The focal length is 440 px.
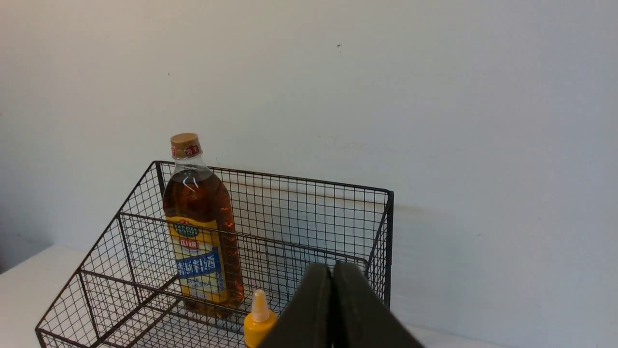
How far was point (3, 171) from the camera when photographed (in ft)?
2.945

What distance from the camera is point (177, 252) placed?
586mm

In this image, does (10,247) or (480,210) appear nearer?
(480,210)

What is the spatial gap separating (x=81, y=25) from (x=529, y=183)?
66.7 centimetres

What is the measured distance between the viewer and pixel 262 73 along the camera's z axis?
581 mm

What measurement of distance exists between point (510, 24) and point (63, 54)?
65.7 cm

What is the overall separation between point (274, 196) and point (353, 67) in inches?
9.22

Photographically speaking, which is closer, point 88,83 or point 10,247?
point 88,83

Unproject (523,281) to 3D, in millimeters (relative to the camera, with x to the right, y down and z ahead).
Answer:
(260, 126, 559)

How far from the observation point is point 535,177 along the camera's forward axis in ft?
1.632

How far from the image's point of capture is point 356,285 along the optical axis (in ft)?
0.326

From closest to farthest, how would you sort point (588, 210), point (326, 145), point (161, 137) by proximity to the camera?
point (588, 210)
point (326, 145)
point (161, 137)

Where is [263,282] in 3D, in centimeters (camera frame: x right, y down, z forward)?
(-9.2, 16.9, 73.4)

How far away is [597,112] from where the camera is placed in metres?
0.447

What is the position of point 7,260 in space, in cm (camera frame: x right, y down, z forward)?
(-73.3, 18.4, 103.3)

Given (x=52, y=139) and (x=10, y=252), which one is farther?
(x=10, y=252)

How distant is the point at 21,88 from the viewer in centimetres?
77.4

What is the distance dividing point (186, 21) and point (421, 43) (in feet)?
1.049

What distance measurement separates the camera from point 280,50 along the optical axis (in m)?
0.558

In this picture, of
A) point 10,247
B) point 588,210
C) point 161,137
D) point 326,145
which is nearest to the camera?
point 588,210

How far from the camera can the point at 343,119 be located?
0.562 meters

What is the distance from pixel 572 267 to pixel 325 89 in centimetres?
36.8

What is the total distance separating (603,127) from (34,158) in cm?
92.4
